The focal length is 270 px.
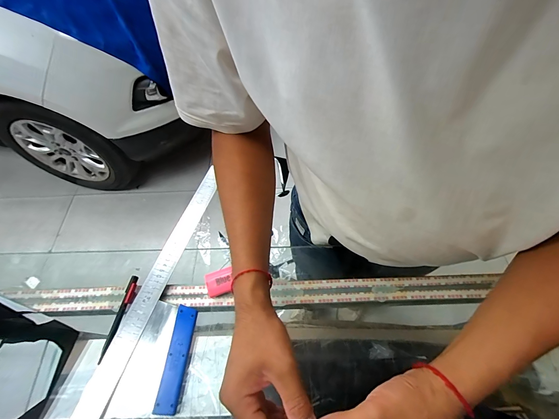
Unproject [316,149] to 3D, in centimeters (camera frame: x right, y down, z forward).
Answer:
(3.4, -5.4, 24.5)

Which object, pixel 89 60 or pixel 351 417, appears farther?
pixel 89 60

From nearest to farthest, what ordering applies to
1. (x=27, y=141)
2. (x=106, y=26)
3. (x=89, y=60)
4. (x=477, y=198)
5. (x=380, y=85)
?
(x=380, y=85) < (x=477, y=198) < (x=106, y=26) < (x=89, y=60) < (x=27, y=141)

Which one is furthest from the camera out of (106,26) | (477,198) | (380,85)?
(106,26)

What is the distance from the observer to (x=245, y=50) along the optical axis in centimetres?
21.6

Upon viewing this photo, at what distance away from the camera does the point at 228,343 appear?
412 mm

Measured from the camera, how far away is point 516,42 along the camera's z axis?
136 millimetres

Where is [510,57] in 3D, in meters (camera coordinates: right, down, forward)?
(0.122, -0.081, 0.142)

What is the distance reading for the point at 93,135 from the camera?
1321mm

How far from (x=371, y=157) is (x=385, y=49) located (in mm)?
87

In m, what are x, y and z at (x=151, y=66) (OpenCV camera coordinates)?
(-0.495, -0.556, 1.080)

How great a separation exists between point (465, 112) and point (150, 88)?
50.01 inches

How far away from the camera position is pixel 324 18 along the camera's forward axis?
0.549 ft

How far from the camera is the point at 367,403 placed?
237 mm

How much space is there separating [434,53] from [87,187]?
6.484ft

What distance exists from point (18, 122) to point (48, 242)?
0.616m

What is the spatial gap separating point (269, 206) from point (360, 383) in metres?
0.798

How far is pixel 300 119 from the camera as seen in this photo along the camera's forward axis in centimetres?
23.0

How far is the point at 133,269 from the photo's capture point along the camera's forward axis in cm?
140.2

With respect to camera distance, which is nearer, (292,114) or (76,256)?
(292,114)

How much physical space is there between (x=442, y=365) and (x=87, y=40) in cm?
131.6

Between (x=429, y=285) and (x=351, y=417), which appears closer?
(x=351, y=417)

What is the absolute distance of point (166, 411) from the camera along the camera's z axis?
1.213 ft
